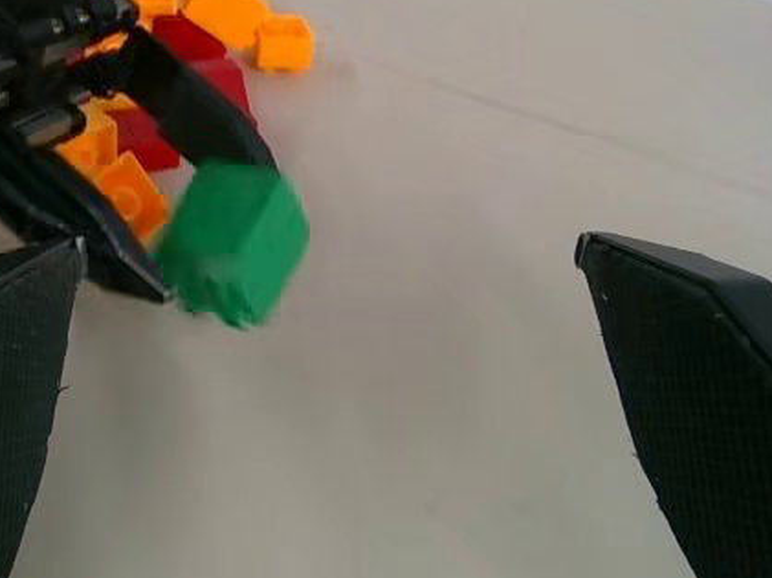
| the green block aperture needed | 41 millimetres |
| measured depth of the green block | 210 millimetres |
